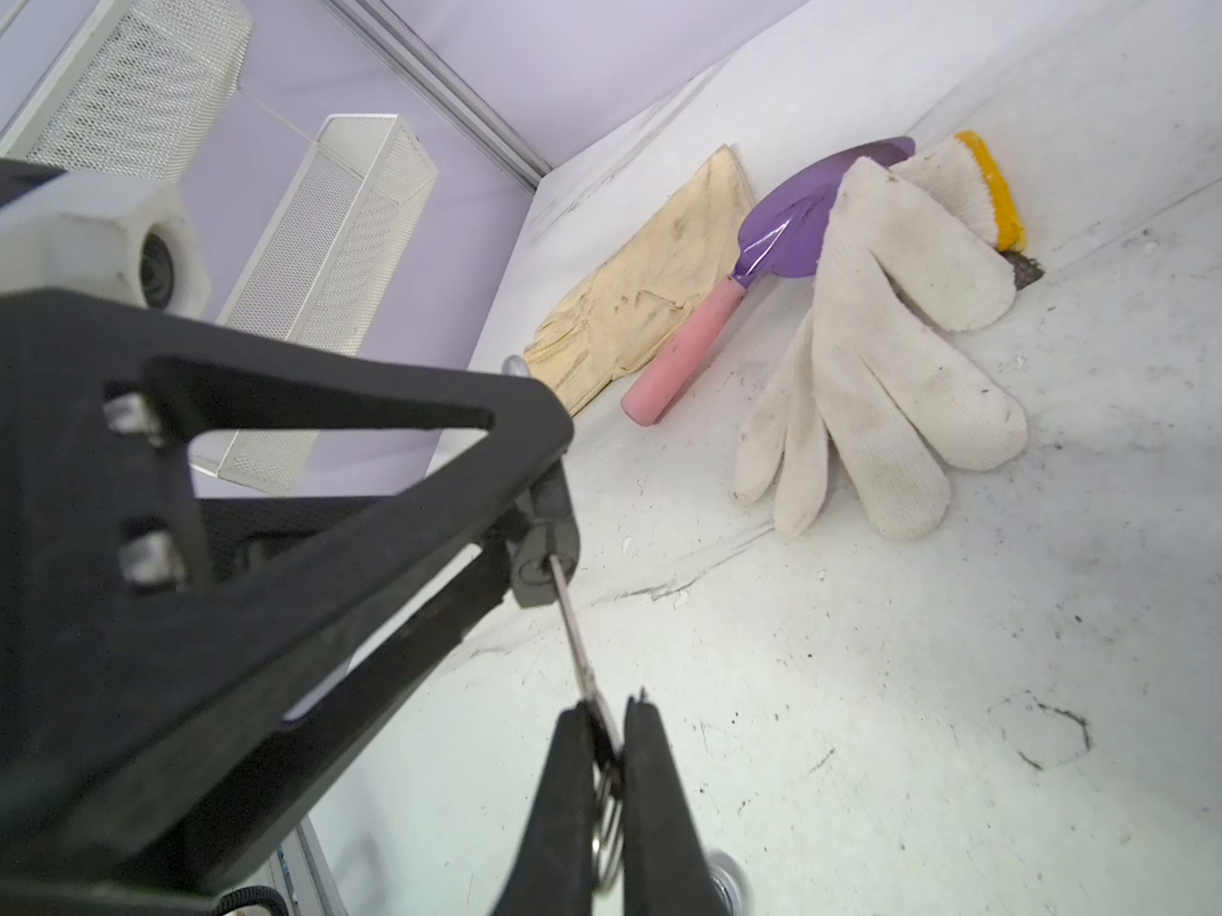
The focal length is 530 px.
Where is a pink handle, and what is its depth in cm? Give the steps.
Pixel: (672, 369)
Edge pixels: (632, 418), (739, 284)
Span in the image = √((739 − 632)² + (418 − 284)²) = 171 px
Real span ≈ 9.8 cm
Distance = focal length × real span / span in the image = 530 × 9.8 / 171 = 30.4 cm
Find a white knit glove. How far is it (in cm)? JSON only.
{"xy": [871, 381], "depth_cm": 23.8}
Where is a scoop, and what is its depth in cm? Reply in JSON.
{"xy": [781, 232], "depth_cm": 29.6}
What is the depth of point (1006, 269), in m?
0.218
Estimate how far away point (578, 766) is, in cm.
7.6
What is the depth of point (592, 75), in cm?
57.9
